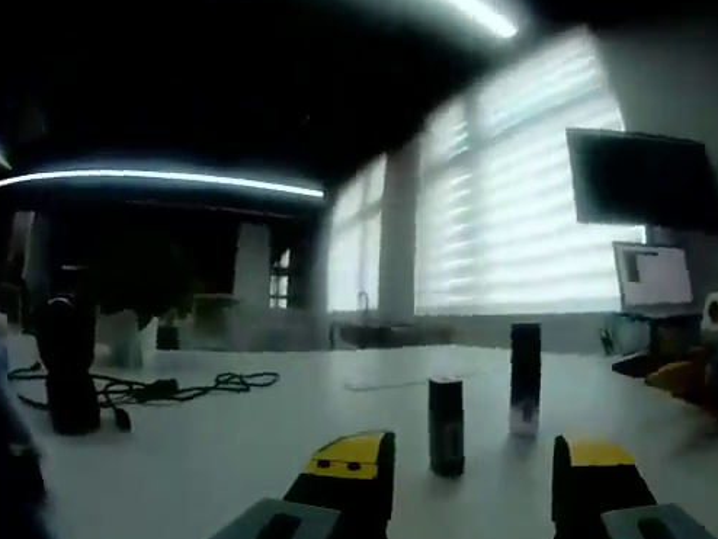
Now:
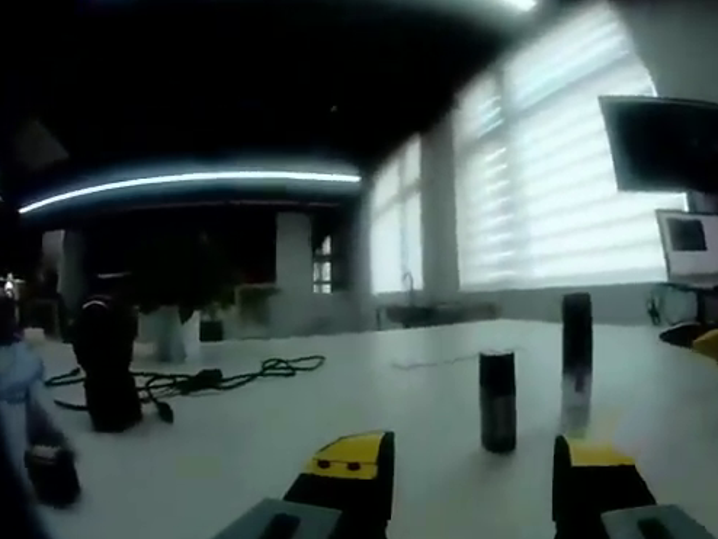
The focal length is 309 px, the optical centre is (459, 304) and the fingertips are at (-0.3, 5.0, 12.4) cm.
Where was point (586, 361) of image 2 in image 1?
[534, 391]
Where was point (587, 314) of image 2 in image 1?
[536, 345]
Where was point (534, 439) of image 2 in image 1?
[482, 464]
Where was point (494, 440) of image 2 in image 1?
[443, 465]
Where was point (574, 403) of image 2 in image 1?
[522, 431]
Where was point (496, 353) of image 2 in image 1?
[444, 380]
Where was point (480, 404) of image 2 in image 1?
[429, 430]
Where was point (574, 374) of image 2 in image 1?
[522, 404]
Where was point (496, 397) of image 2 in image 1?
[444, 423]
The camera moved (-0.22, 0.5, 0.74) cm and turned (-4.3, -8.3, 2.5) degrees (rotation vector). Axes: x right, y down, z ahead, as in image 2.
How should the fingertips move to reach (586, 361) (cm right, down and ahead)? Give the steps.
Same point in image 1: (534, 391)
Lens distortion: small
Without the rotation = (534, 391) rotated by (4.3, 8.3, -2.5) degrees = (585, 366)
Disparity in y = 366 - 361 = 5 px, too small to triangulate
Depth by eye ≈ 28.3 cm
Right of the camera ≈ 12.5 cm
Down from the camera ≈ 5.6 cm
From the fingertips = (right, down, depth) - fingertips = (12.5, 5.6, 28.3) - (-0.3, 5.0, 12.4) = (12.8, 0.6, 15.9) cm
Would the fingertips close on that exact spot? no
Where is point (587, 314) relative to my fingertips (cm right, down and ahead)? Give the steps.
Same point in image 1: (536, 345)
Lens distortion: small
Without the rotation = (536, 345) rotated by (4.3, 8.3, -2.5) degrees = (586, 318)
Disparity in y = 318 - 314 = 4 px, too small to triangulate
Depth by eye ≈ 28.3 cm
Right of the camera ≈ 12.5 cm
Down from the camera ≈ 1.0 cm
From the fingertips = (right, down, depth) - fingertips = (12.5, 1.0, 28.3) - (-0.3, 5.0, 12.4) = (12.8, -4.0, 15.9) cm
Would the fingertips close on that exact spot? no
